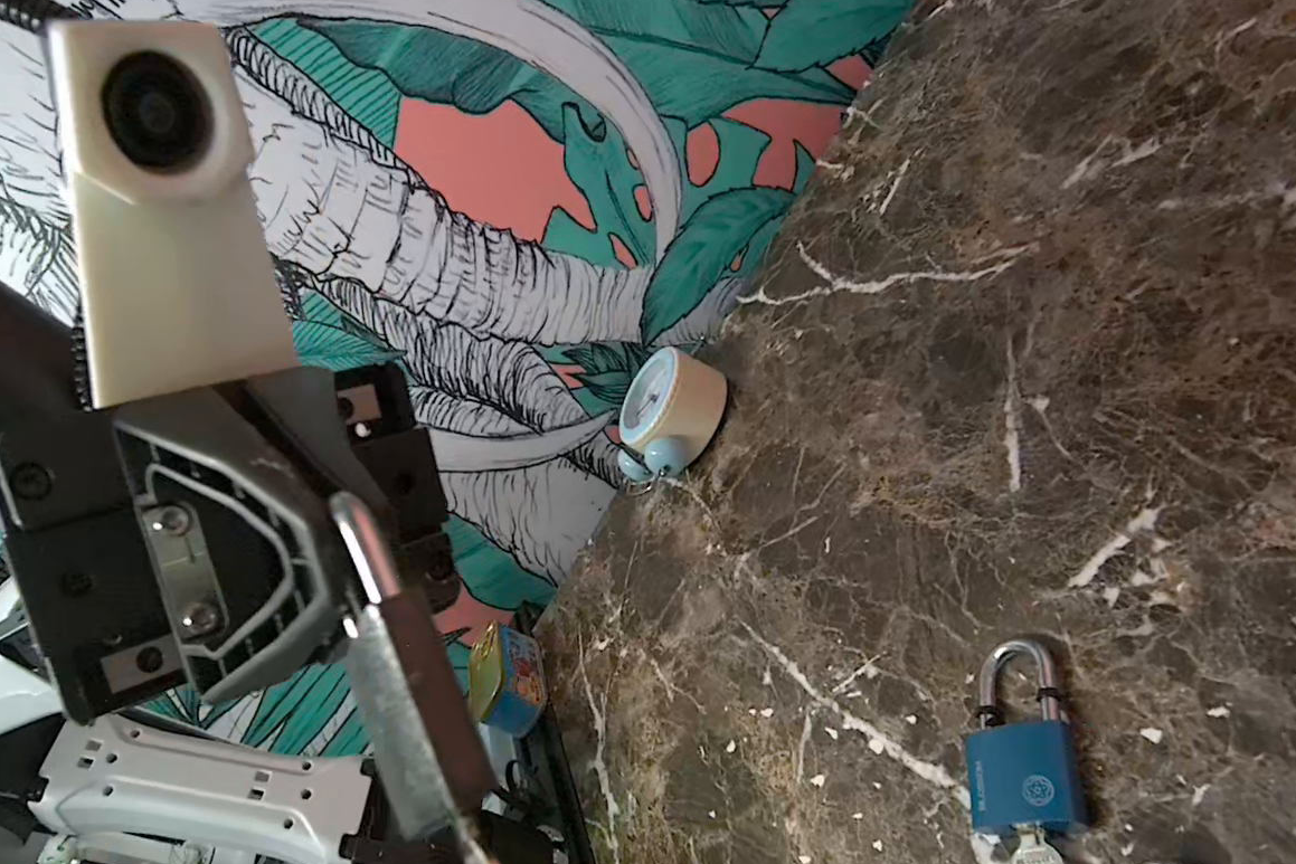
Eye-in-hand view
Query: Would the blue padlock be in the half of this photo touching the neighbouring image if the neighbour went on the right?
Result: yes
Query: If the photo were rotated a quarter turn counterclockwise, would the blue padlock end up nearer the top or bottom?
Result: top
